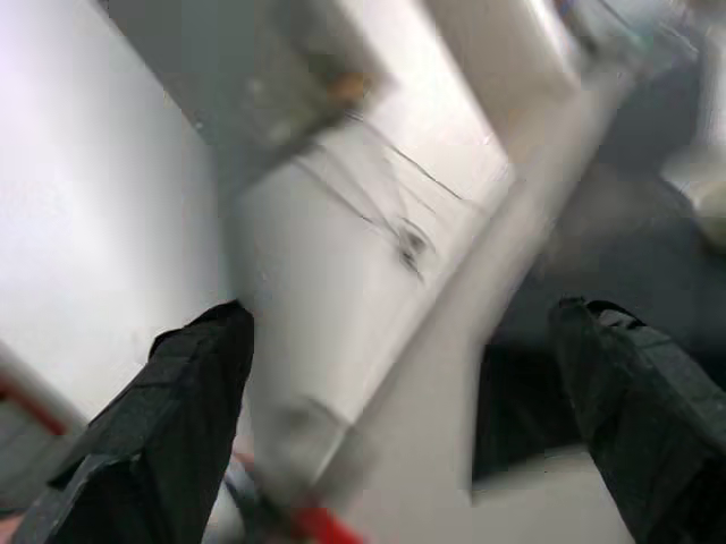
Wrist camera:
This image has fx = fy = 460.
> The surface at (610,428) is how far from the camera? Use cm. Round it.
That's 8cm.
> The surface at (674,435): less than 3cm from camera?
No
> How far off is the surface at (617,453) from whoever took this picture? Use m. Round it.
Roughly 0.08m from the viewpoint.
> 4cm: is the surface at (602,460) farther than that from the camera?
Yes
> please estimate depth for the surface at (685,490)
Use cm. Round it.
Maybe 6cm.
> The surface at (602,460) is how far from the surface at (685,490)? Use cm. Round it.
Estimated: 2cm.
